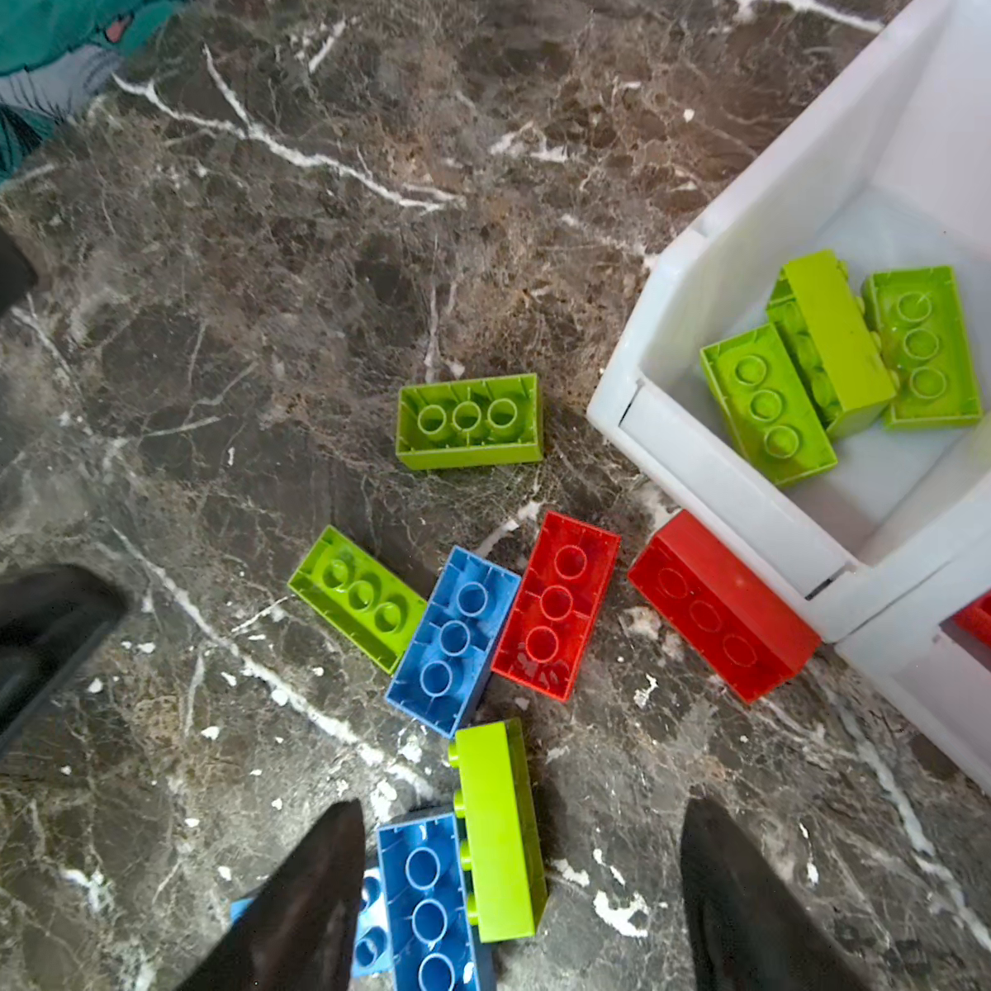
Trimming the image upward from its lower edge, which of the blue brick located at (x=444, y=669) or the lime brick located at (x=769, y=414) is the last to be trimmed off? -> The lime brick
Rejecting the object shown higher in the frame, which of the blue brick located at (x=444, y=669) or the lime green lego located at (x=500, y=851) would be chosen? -> The lime green lego
If sunlight bounced off a mirror at the lime brick located at (x=769, y=414) and landed on the blue brick located at (x=444, y=669), which way in the frame would the reflected light travel, right or left? -> Left
To widen the gap between the lime brick located at (x=769, y=414) and the blue brick located at (x=444, y=669), which way in the picture should the lime brick located at (x=769, y=414) be slid, left or right? -> Right
